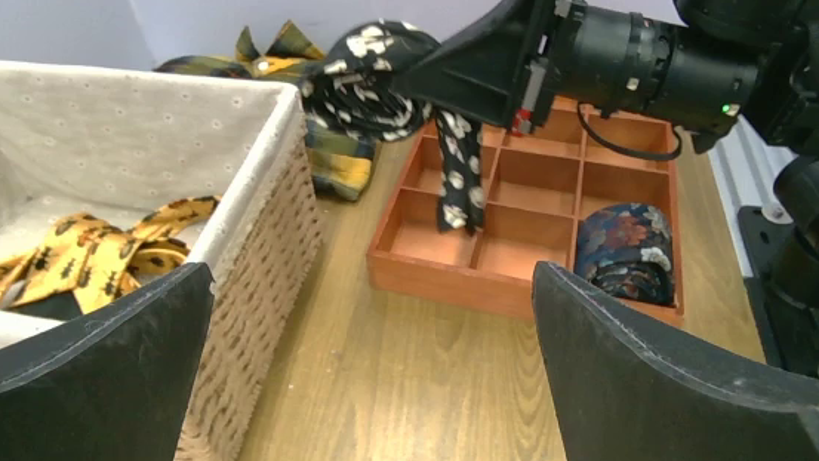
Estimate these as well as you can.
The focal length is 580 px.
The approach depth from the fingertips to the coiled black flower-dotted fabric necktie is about twenty-three centimetres.
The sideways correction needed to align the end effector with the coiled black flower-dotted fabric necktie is two centimetres left.
